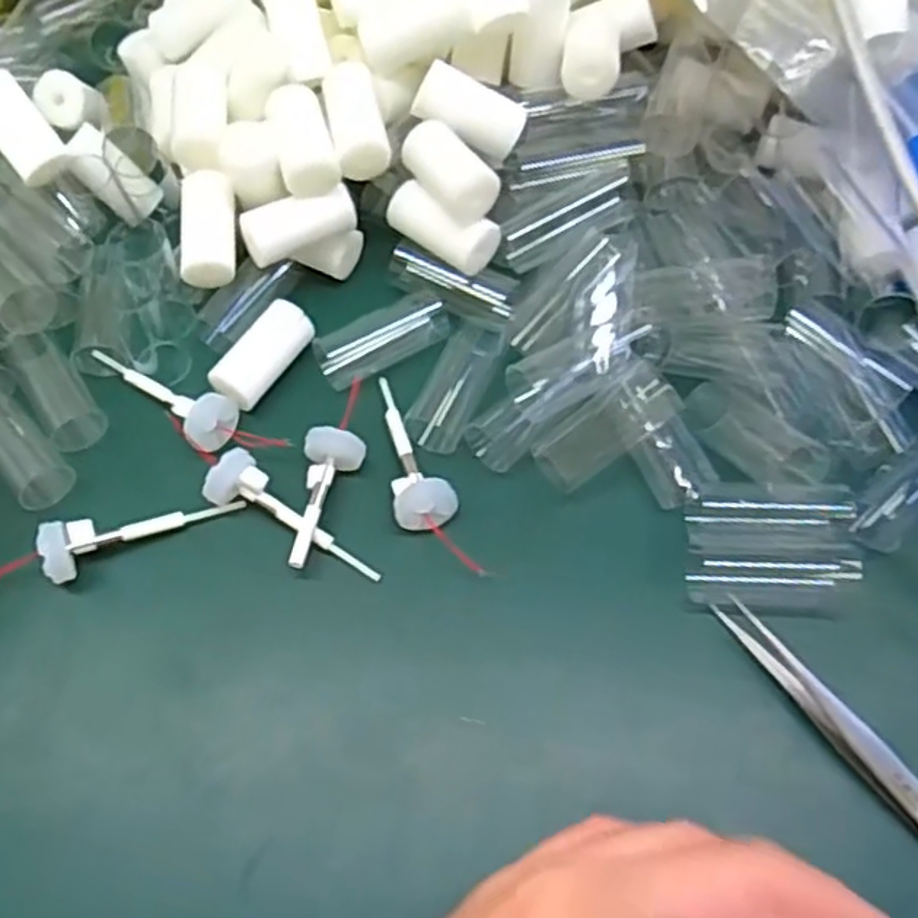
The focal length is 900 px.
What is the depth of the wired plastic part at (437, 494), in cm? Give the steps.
Edge pixels: (385, 377), (458, 559)
Real size ≈ 6.8 cm
Size in pixels = √((458 - 385)² + (559 - 377)²) = 196 px
Depth = focal length · real size / size in pixels = 900 · 6.8 / 196 = 31.2 cm
